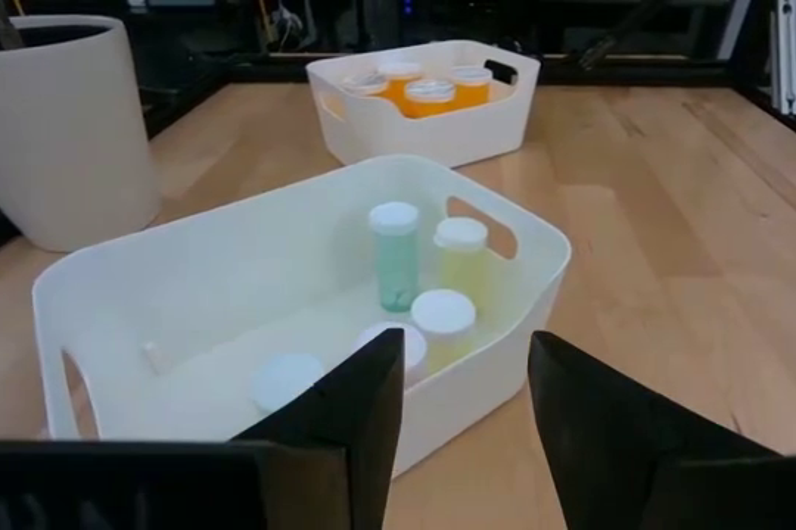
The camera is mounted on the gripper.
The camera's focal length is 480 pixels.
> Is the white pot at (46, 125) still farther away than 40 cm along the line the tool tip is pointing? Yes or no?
no
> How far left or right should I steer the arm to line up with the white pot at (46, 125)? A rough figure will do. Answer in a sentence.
The lateral shift required before the jaws line up with the white pot at (46, 125) is 25 cm to the left.
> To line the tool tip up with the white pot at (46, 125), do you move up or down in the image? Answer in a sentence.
In this camera frame, the fingers aim at the white pot at (46, 125) once they move up.
